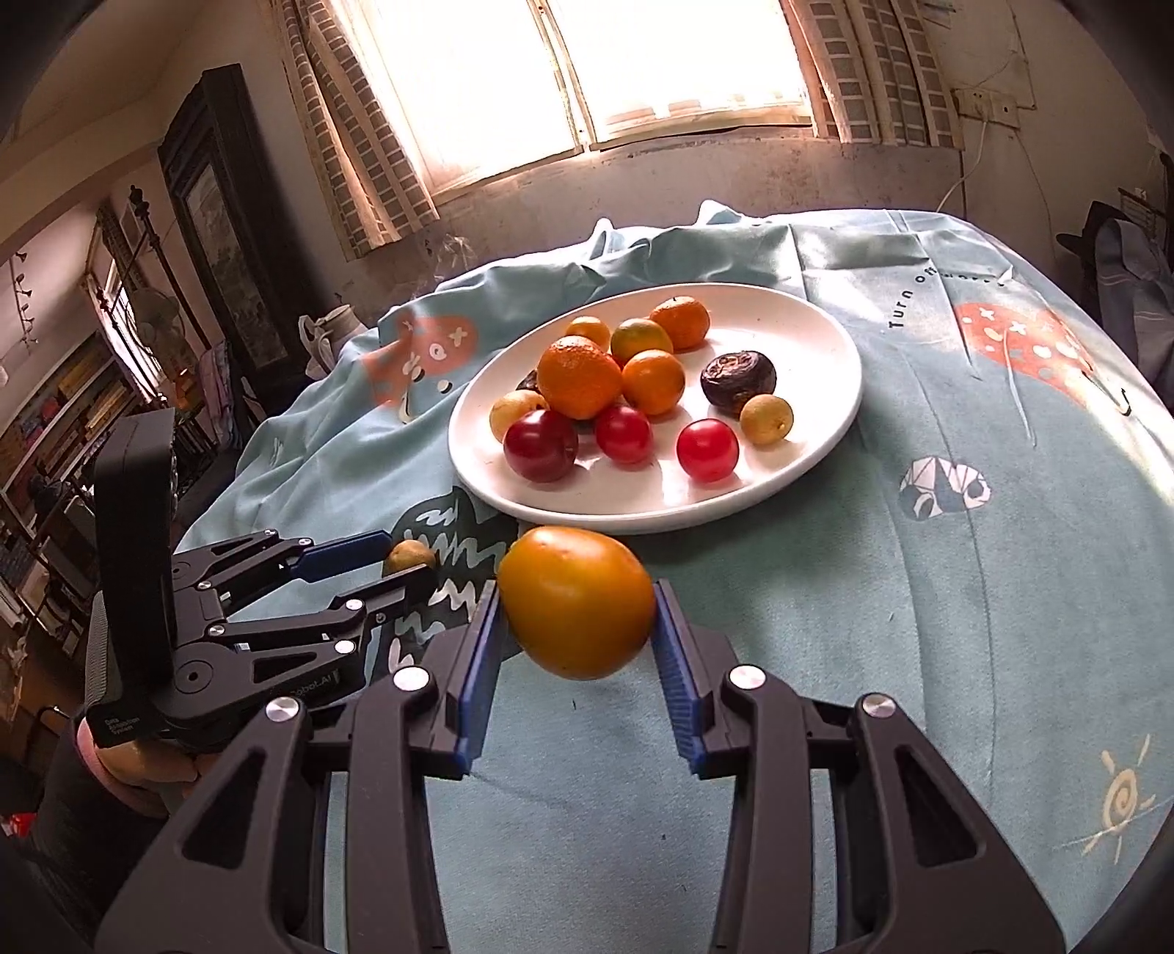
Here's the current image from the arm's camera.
Q: Would a 2 cm slot accommodate the larger orange-yellow fruit @ [577, 610] widthwise? Write 1 for yes and 0 for no.
A: 0
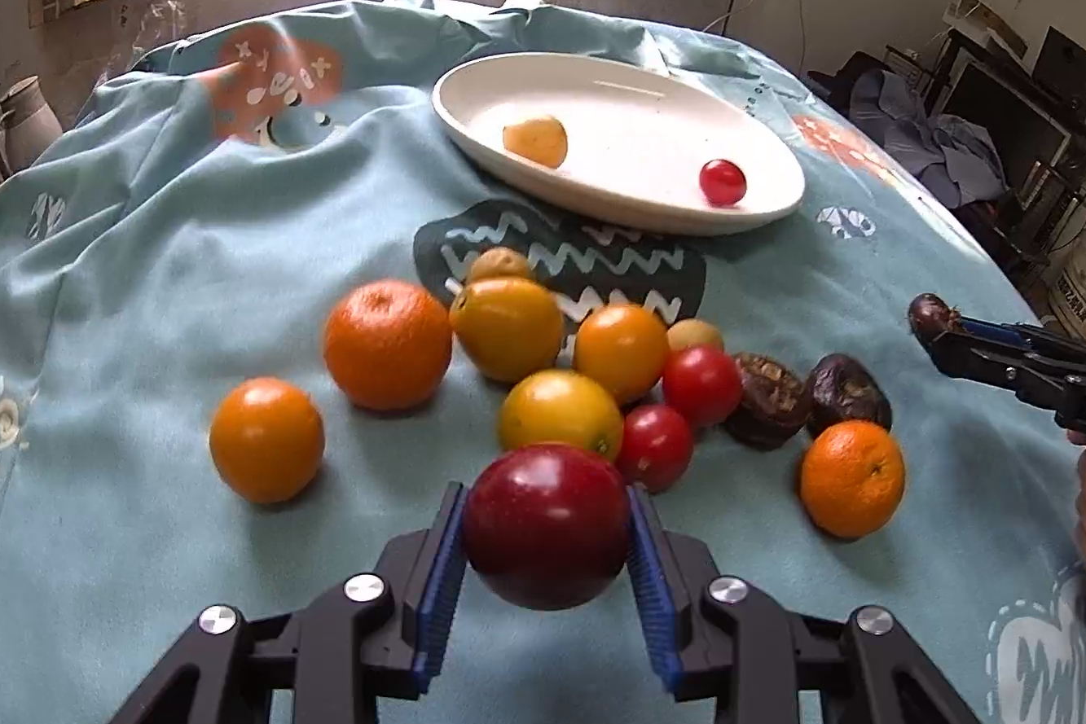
Q: Would a 1.4 cm slot accommodate the red plum @ [544, 521] widthwise? Write 1 for yes and 0 for no.
A: 0
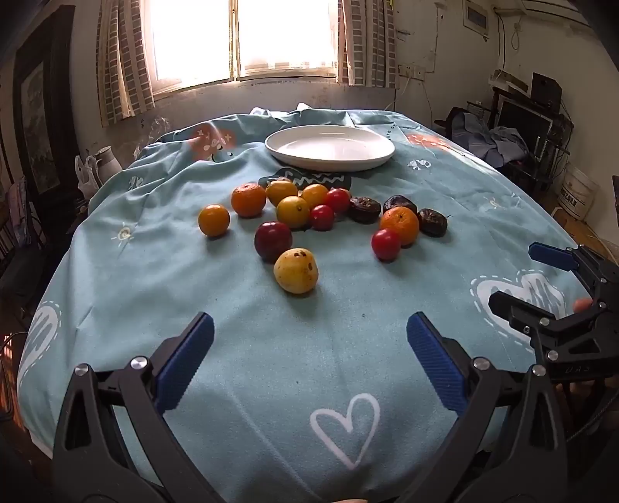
Q: Would a 6.1 cm slot accommodate the spotted yellow fruit @ [296, 271] widthwise? Write 1 for yes and 0 for no.
A: 1
